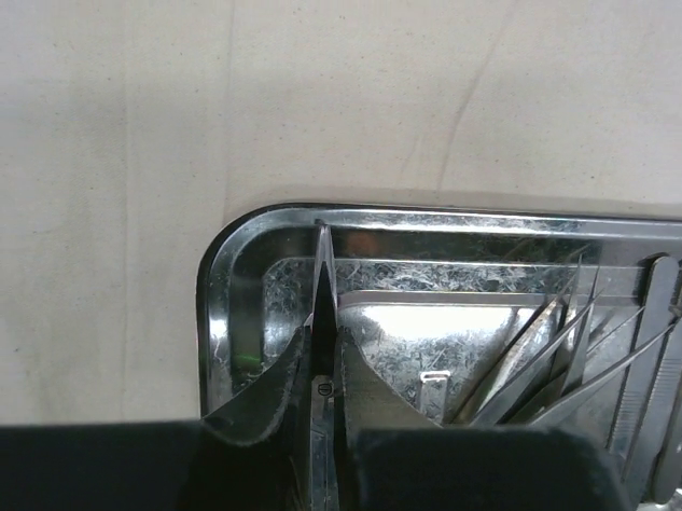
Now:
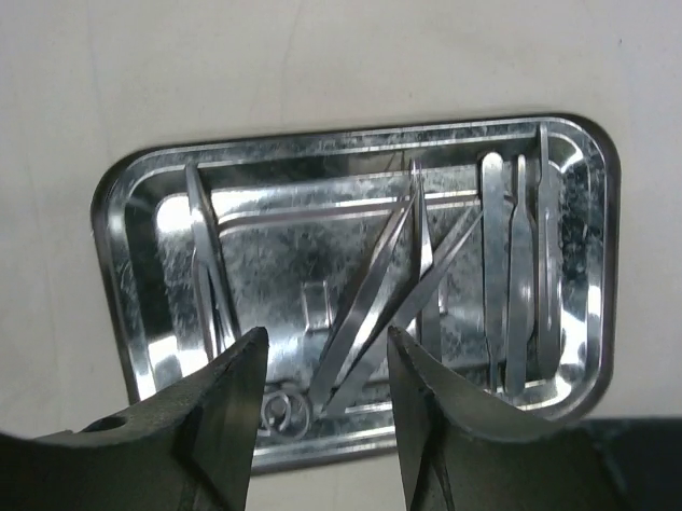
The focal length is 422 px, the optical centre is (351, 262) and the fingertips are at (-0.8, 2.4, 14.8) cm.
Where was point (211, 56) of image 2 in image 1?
[370, 97]
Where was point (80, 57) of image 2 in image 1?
[211, 75]
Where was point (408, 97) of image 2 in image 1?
[590, 180]
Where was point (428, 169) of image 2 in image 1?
[591, 265]
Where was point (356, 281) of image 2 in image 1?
[485, 382]
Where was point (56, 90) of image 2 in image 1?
[176, 112]
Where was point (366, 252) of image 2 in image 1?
[502, 349]
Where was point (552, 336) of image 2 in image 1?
[678, 459]
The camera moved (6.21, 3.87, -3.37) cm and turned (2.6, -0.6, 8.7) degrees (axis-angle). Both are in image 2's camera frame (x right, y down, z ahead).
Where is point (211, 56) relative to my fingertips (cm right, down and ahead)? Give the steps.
Match in image 1: (370, 97)
Lens distortion: small
Corrected for the turn = (370, 97) rotated by (-2.6, 0.6, -8.7) degrees = (351, 117)
Disparity in x = 351 - 211 = 140 px
Pixels from centre = 351 - 351 = 0 px
Depth = (focal length * move right - pixels from centre * move ahead) / disparity = (422 * 6.21 - 0 * (-3.37)) / 140 = (2620.62 - 0) / 140 = 2620.62 / 140 = 18.7 cm
Right of the camera = (x - centre x) * depth / focal length = (211 - 351) * 18.7 / 422 = -6.2 cm
Down from the camera = (y - centre y) * depth / focal length = (56 - 262) * 18.7 / 422 = -9.1 cm
Offset = (right, down, depth) - fingertips = (-6.2, -9.1, 18.7) - (-0.8, 2.4, 14.8) = (-5.4, -11.5, 3.9) cm
Would closing now pinch that exact spot? no
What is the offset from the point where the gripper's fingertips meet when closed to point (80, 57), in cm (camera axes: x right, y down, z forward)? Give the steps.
Match in image 1: (211, 75)
Lens distortion: small
Corrected for the turn = (211, 75) rotated by (-2.6, 0.6, -8.7) degrees = (194, 120)
Disparity in x = 194 - 80 = 114 px
Pixels from centre = 194 - 351 = -157 px
Depth = (focal length * move right - pixels from centre * move ahead) / disparity = (422 * 6.21 - (-157) * (-3.37)) / 114 = (2620.62 - 529.09) / 114 = 2091.53 / 114 = 18.3 cm
Right of the camera ~ -12.0 cm
Down from the camera ~ -9.0 cm
Offset = (right, down, depth) - fingertips = (-12.0, -9.0, 18.3) - (-0.8, 2.4, 14.8) = (-11.2, -11.4, 3.5) cm
Would closing now pinch that exact spot? no
